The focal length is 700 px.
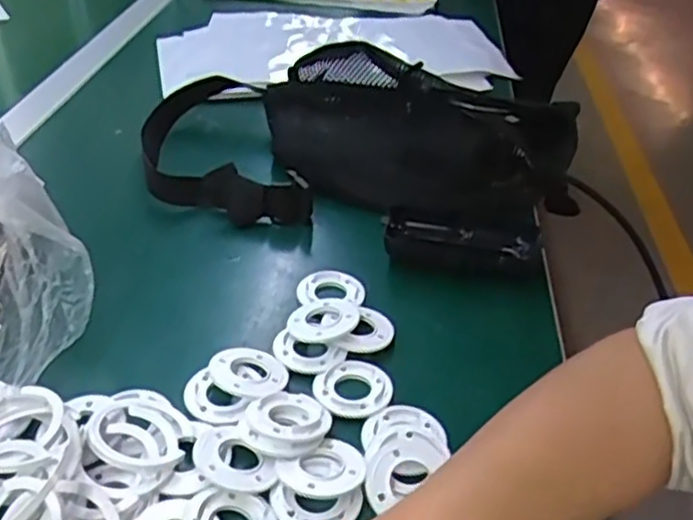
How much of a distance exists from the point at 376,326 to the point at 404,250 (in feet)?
0.268

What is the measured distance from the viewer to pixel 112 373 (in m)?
0.467

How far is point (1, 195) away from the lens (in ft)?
1.259

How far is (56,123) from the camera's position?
65.1 cm

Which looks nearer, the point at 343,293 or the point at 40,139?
the point at 343,293

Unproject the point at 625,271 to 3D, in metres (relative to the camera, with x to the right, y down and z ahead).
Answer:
(0.265, 0.011, 0.668)

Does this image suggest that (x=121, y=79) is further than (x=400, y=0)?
No

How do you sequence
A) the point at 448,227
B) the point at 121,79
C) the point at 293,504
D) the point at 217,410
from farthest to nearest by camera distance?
1. the point at 121,79
2. the point at 448,227
3. the point at 217,410
4. the point at 293,504

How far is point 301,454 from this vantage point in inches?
13.96

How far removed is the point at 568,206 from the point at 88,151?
1.386 feet

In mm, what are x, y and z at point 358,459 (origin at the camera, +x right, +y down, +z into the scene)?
(6, 102, 360)

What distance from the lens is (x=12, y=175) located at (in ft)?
1.273

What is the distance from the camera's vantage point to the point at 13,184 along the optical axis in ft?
1.271

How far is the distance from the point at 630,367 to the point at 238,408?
0.206 m

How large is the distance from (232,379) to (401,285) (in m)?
0.145

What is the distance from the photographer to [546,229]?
0.637 metres

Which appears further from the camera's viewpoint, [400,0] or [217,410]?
[400,0]

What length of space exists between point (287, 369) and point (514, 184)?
292 mm

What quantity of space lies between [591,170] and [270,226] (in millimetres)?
274

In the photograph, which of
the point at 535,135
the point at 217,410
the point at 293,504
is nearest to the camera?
the point at 293,504

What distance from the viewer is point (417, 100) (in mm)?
573

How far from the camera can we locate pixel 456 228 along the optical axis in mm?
542

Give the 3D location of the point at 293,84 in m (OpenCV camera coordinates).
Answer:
(-0.050, -0.166, 0.662)
